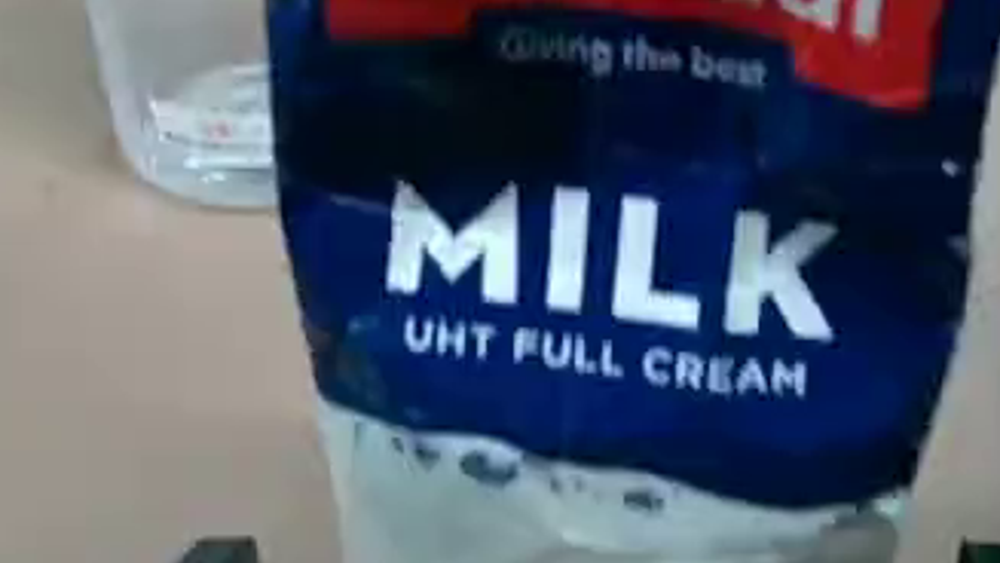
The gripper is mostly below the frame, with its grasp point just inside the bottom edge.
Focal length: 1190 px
Sideways adjustment for the carton at 628,191?
Answer: 0.4 cm right
depth of the carton at 628,191
Answer: 11.3 cm
